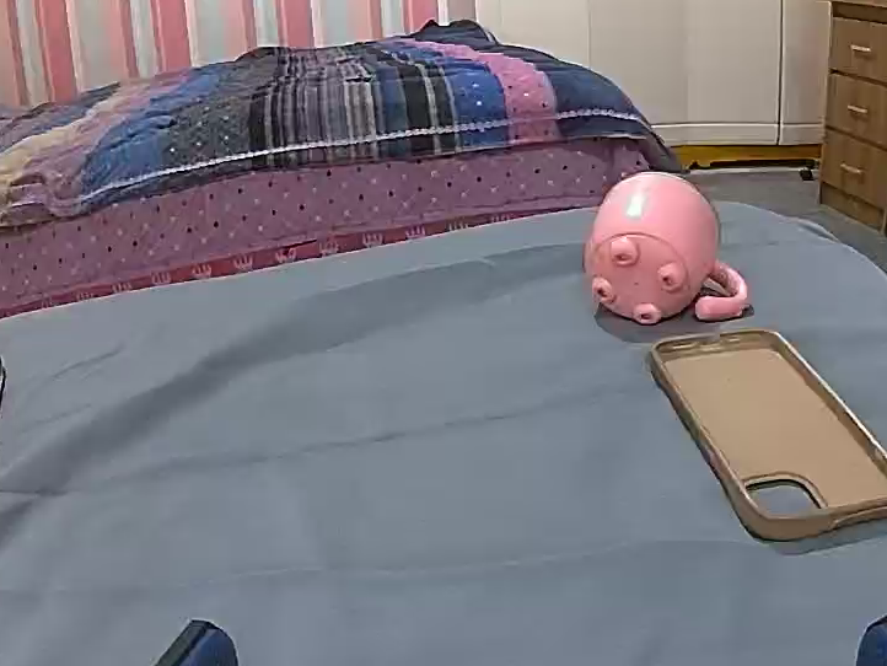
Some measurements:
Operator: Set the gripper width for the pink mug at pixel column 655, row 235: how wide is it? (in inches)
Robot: 3.1
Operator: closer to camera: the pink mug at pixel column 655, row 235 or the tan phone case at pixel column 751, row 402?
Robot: tan phone case
